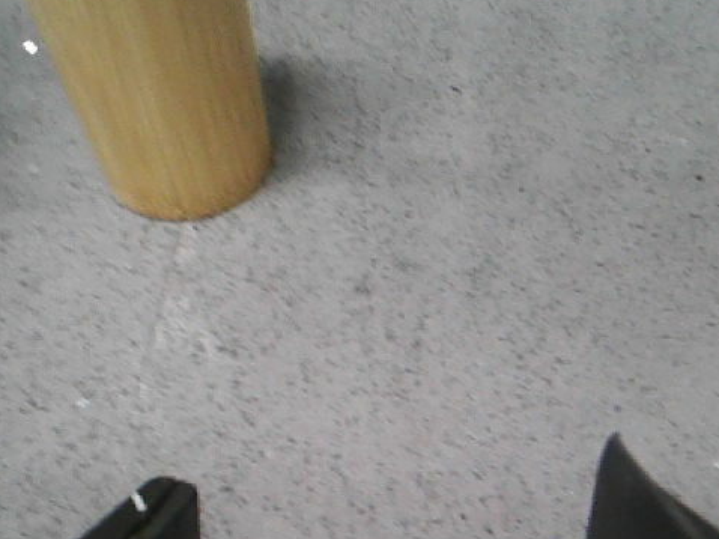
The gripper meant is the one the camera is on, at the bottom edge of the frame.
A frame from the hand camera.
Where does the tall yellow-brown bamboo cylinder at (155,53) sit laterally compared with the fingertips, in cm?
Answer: 8.3 left
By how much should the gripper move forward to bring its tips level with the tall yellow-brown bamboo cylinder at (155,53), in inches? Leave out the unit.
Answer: 7.2
